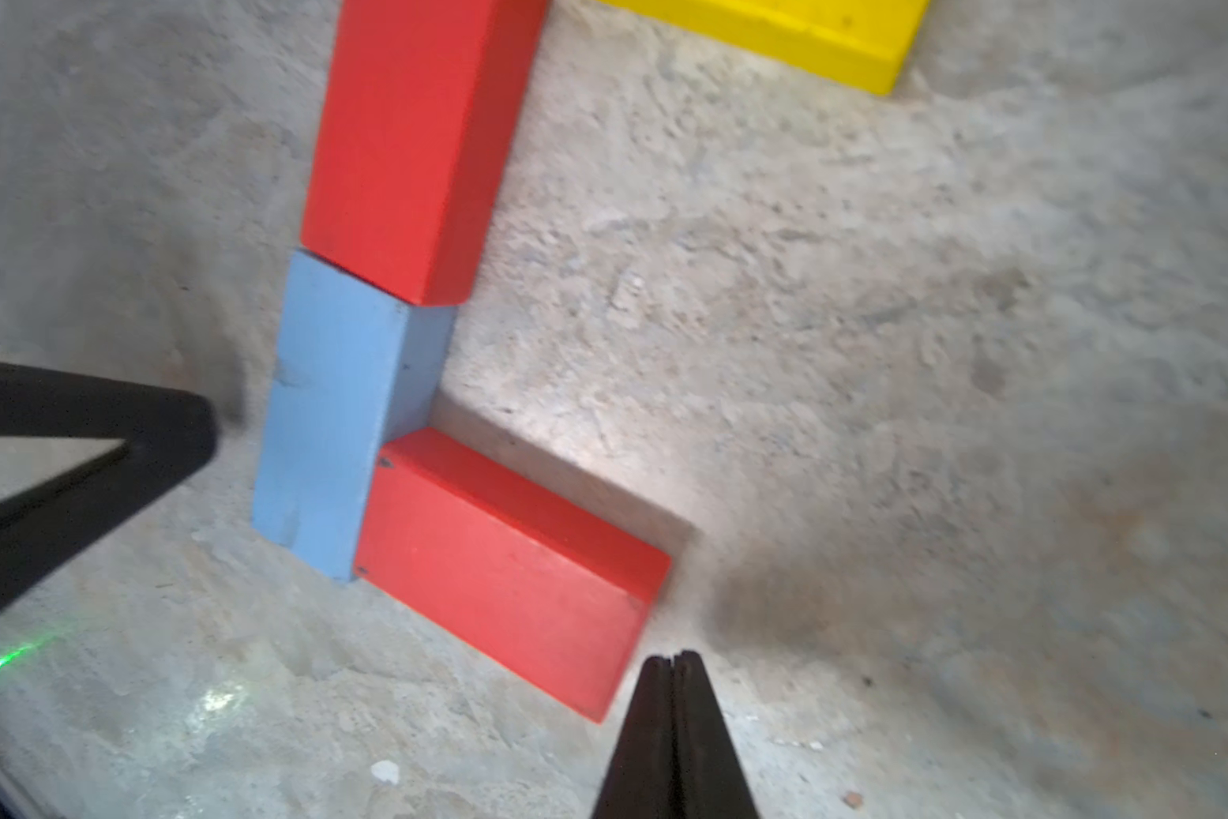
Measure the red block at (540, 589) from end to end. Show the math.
Physical span ≈ 6.1 cm
Edge pixels: (368, 497), (637, 642)
Span in the image = sqrt((637 - 368)^2 + (642 - 497)^2) = 306 px
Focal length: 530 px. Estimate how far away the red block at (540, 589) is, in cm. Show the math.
Distance = focal length * physical span / span in the image = 530 * 6.1 / 306 = 10.6 cm
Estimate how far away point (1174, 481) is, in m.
0.081
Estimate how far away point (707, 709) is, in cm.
7.9
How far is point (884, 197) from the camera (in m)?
0.086
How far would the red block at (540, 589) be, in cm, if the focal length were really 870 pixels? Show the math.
Distance = focal length * physical span / span in the image = 870 * 6.1 / 306 = 17.3 cm
